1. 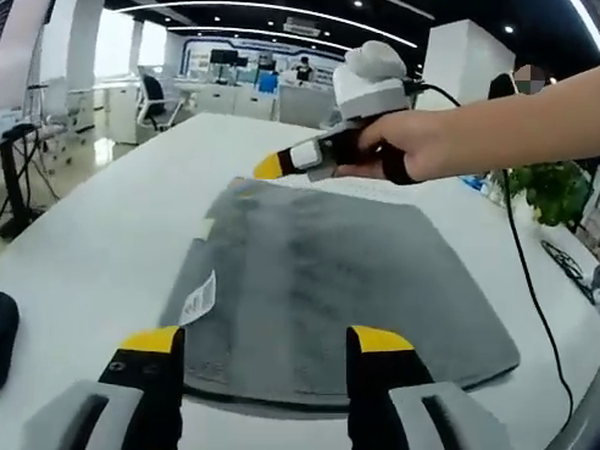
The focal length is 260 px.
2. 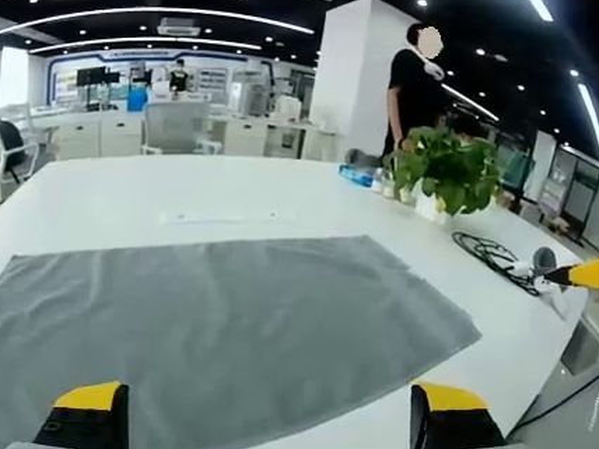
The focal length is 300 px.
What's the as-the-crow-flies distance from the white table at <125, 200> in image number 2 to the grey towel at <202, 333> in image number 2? about 444 mm
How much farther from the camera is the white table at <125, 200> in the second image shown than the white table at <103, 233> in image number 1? 361 mm
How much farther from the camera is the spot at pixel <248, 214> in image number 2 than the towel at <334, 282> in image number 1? 372 mm
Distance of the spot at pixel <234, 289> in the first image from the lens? about 220 mm
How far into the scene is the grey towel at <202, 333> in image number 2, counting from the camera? about 301 mm
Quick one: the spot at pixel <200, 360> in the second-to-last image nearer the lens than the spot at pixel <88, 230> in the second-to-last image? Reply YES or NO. YES
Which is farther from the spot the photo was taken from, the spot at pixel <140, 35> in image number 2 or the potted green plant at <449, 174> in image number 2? the spot at pixel <140, 35> in image number 2
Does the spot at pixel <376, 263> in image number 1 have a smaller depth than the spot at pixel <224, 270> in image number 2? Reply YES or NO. YES
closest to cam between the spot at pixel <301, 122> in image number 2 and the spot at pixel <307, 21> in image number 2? the spot at pixel <301, 122> in image number 2
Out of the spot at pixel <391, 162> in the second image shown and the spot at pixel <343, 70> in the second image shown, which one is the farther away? the spot at pixel <343, 70> in the second image shown
